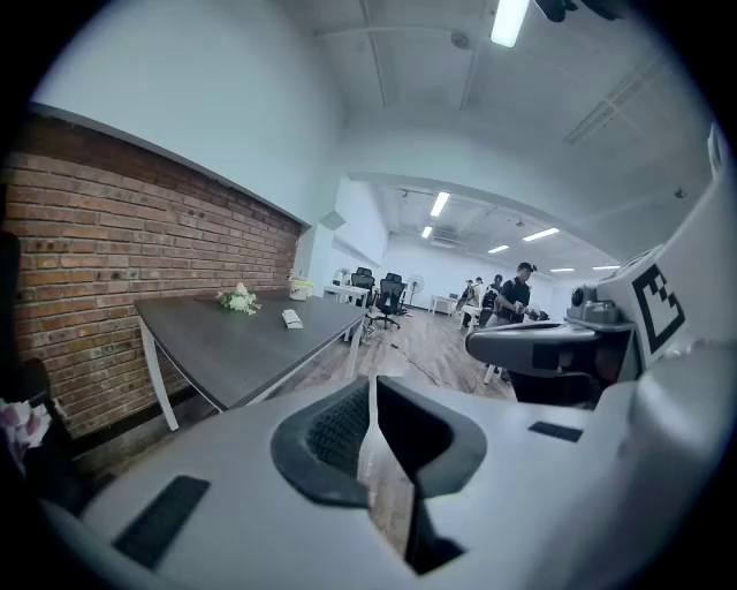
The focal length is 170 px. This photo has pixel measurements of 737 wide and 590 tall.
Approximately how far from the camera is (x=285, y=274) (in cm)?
166.1

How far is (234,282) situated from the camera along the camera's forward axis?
108.9 cm

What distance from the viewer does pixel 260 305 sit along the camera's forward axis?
80.0 cm

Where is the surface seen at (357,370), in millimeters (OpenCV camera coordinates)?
(-123, 833, 1785)

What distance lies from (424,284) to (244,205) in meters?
5.19

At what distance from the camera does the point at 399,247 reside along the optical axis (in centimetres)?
550.6

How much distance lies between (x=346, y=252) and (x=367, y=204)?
3.699 feet

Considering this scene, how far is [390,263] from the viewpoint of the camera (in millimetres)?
5575

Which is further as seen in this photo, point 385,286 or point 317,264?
point 385,286

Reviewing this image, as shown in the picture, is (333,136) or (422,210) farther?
(422,210)

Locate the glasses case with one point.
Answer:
(293, 319)

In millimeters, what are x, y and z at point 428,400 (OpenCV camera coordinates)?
(27, 48, 68)

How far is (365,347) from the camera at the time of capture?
94.46 inches

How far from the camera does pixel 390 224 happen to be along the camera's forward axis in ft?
17.76

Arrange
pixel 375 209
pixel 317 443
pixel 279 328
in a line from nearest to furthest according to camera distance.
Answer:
pixel 317 443 → pixel 279 328 → pixel 375 209

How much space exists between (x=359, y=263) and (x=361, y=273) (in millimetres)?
1015

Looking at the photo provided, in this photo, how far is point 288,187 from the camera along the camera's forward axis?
121.9cm

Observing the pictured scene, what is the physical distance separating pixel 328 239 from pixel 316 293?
66.2 centimetres
